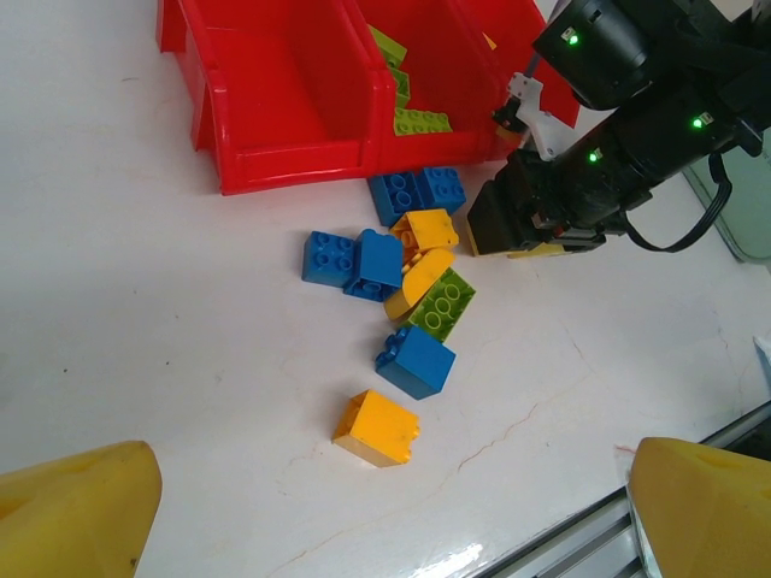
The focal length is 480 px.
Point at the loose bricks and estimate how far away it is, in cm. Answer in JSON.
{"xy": [418, 361], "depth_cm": 31.5}
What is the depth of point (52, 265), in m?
0.269
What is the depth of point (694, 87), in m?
0.248
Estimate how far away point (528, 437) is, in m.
0.369
